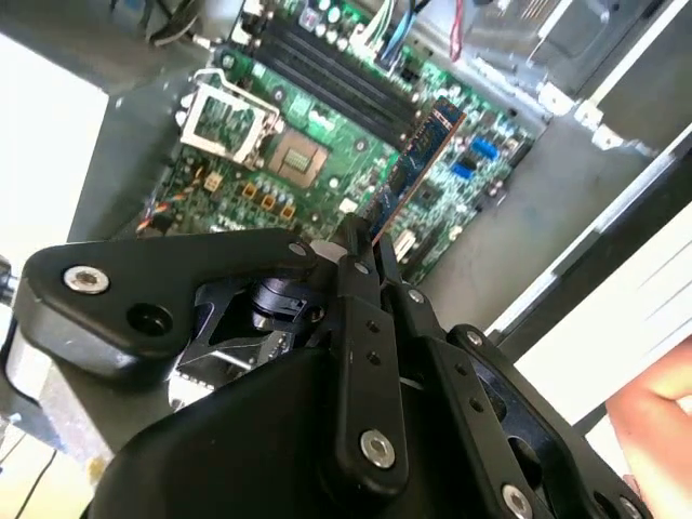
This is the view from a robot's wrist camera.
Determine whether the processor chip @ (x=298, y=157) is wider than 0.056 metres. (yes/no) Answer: no
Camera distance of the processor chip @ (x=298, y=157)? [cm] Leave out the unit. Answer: 35.4
